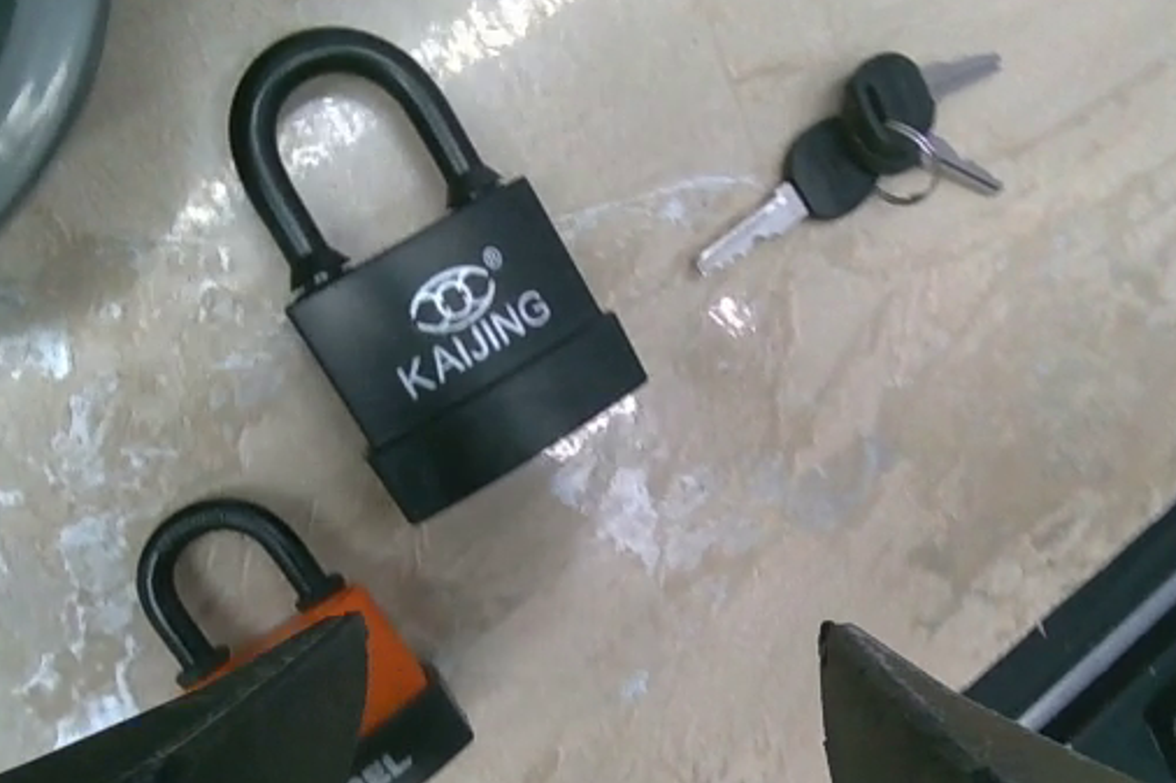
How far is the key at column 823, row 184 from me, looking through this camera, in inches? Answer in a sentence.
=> The key at column 823, row 184 appears at a camera distance of 8.4 inches.
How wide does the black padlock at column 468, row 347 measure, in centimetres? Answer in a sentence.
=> The estimated width of the black padlock at column 468, row 347 is 4.9 centimetres.
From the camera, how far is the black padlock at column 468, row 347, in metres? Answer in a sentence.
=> The range from the camera to the black padlock at column 468, row 347 is 0.170 metres.
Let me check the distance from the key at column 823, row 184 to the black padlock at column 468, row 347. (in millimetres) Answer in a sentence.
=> From the key at column 823, row 184 to the black padlock at column 468, row 347 it is 98 millimetres.
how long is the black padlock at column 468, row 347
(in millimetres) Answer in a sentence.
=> The actual length of the black padlock at column 468, row 347 is close to 88 millimetres.
